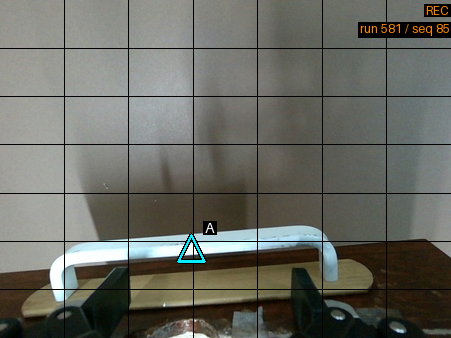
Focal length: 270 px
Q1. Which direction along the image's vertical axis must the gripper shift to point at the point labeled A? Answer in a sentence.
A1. I'd say up.

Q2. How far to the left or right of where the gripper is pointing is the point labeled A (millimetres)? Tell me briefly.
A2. Close to 10 millimeters left.

